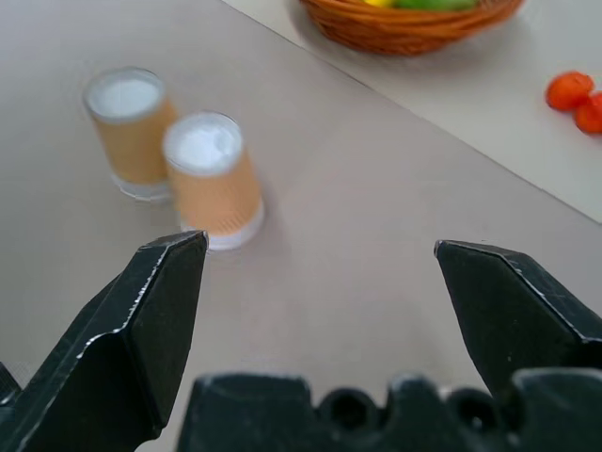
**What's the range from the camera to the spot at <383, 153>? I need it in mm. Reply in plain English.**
Close to 352 millimetres.

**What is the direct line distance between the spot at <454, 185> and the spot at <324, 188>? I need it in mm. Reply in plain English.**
Somewhere around 119 millimetres.

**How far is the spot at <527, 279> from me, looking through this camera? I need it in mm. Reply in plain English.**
About 69 millimetres from the camera.

